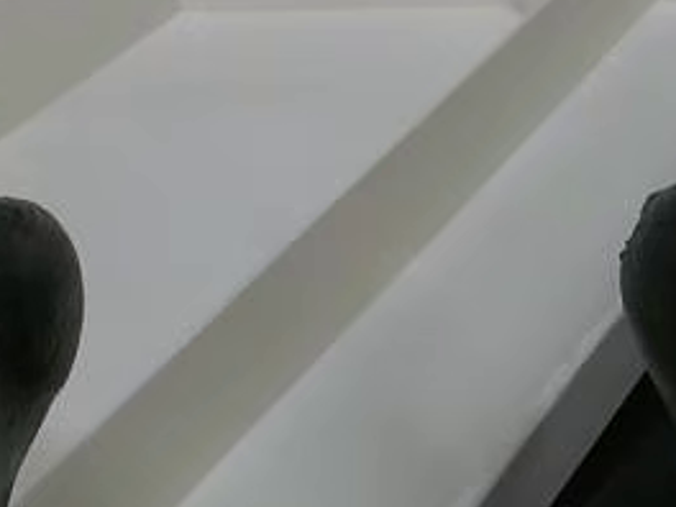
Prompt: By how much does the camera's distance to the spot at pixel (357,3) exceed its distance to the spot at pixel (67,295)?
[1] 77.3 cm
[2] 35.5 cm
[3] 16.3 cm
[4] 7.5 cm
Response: 3

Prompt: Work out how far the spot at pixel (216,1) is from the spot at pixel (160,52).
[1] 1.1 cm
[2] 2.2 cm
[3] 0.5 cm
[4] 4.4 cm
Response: 2

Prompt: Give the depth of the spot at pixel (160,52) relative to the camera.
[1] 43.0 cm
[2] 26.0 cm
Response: 2

